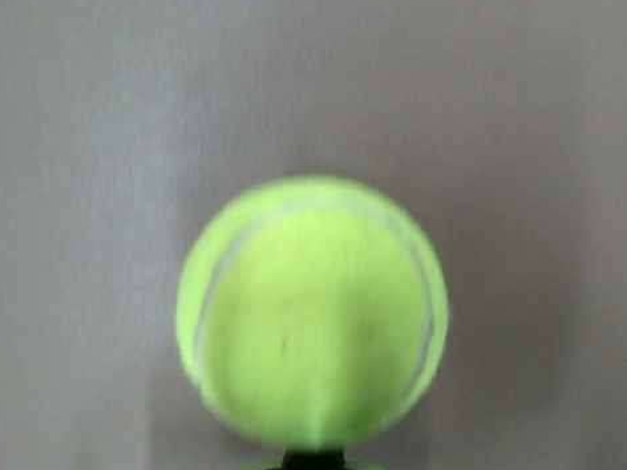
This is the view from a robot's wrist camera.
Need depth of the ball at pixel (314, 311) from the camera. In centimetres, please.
11.0 centimetres
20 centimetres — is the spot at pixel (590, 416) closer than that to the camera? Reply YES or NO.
YES
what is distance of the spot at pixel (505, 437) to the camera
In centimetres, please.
14.2 centimetres
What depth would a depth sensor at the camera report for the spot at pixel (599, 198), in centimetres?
14.0 centimetres
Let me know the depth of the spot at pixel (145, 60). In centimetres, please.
13.5 centimetres
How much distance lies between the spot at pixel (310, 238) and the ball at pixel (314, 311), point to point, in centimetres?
1.6 centimetres
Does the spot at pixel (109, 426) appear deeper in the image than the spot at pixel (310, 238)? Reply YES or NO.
YES
